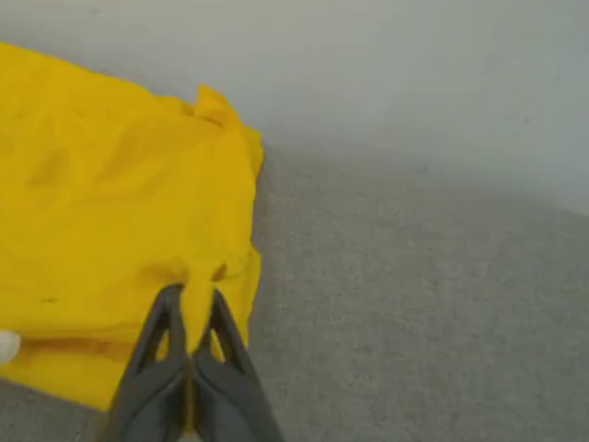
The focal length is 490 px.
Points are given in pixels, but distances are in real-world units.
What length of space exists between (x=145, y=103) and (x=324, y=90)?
177mm

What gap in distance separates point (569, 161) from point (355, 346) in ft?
1.051

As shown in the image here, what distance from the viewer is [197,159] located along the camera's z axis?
9.82 inches

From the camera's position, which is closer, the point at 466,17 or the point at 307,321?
the point at 307,321

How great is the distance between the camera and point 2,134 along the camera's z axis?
0.222 metres

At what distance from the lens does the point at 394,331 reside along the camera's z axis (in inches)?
9.31

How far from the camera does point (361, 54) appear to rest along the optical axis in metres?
0.380

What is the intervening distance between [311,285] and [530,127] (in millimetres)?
279

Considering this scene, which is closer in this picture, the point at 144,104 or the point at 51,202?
the point at 51,202

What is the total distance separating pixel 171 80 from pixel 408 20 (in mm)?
184

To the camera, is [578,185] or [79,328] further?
[578,185]

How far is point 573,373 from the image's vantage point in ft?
0.840

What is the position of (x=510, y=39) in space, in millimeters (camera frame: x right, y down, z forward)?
(145, -124, 369)

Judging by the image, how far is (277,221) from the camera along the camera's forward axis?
26.0cm

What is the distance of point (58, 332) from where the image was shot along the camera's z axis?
0.515ft

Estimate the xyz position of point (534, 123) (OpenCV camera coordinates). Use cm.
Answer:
(18.4, -7.6, 42.6)

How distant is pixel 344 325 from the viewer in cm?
23.1
